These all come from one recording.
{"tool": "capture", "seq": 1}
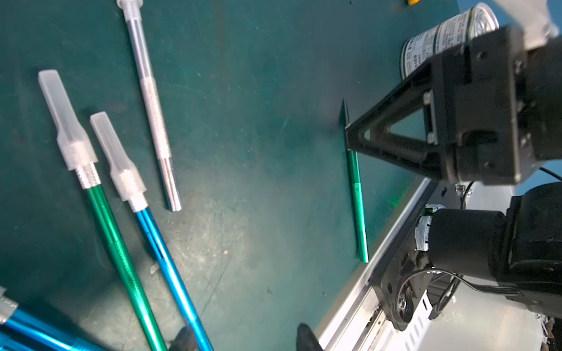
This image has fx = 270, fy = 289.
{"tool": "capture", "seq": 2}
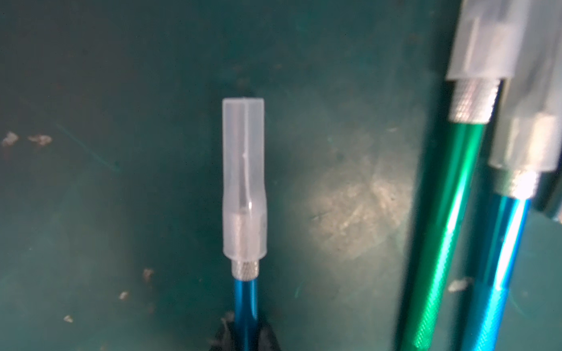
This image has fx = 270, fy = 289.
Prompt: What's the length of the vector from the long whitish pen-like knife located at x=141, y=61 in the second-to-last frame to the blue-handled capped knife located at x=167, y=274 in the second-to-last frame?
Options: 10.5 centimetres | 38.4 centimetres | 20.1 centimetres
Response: 10.5 centimetres

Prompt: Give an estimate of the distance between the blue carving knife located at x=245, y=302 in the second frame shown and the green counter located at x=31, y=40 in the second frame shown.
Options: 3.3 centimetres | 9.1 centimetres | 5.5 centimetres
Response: 9.1 centimetres

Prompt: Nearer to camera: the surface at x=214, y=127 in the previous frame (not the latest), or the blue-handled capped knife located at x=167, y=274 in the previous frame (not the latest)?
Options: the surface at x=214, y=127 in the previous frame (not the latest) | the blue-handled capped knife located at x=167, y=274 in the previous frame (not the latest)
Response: the blue-handled capped knife located at x=167, y=274 in the previous frame (not the latest)

